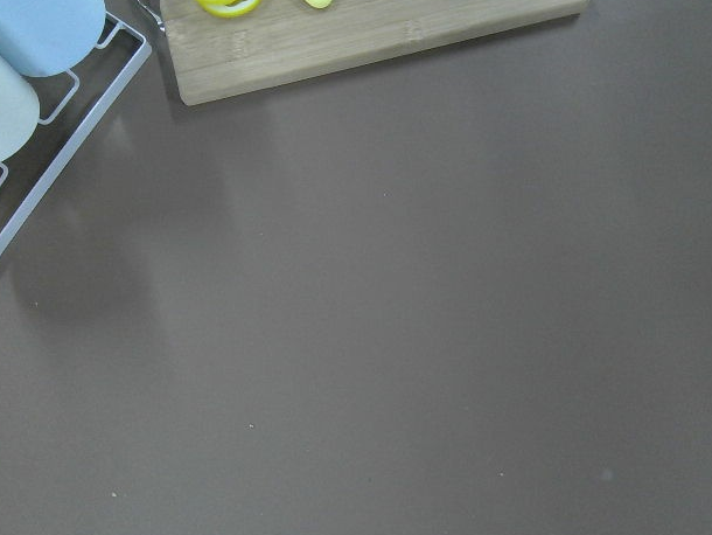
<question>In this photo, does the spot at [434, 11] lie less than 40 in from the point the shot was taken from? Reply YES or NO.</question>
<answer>YES</answer>
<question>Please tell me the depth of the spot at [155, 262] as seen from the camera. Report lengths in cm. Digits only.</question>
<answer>41.2</answer>
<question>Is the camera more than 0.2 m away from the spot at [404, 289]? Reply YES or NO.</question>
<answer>YES</answer>
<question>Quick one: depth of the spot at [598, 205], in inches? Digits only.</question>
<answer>16.7</answer>
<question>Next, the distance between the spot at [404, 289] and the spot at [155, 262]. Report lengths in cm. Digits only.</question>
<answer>19.0</answer>
